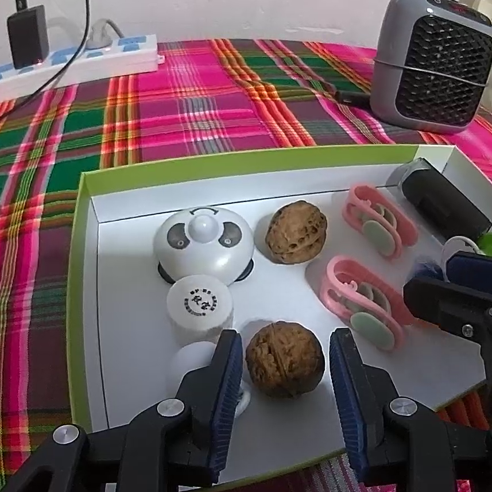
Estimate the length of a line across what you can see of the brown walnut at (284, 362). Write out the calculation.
Physical span ≈ 2.9 cm
Edges: (274, 322), (294, 397)
Span in the image = √((294 - 274)² + (397 - 322)²) = 78 px
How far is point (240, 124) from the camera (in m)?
0.264
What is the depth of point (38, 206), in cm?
17.6
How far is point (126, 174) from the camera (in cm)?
16.0
